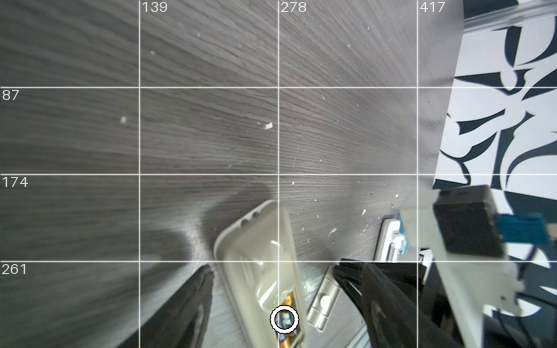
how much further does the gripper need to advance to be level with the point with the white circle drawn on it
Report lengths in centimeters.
1.5 cm
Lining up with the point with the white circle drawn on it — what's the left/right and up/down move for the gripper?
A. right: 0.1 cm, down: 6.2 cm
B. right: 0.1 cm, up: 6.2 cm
A
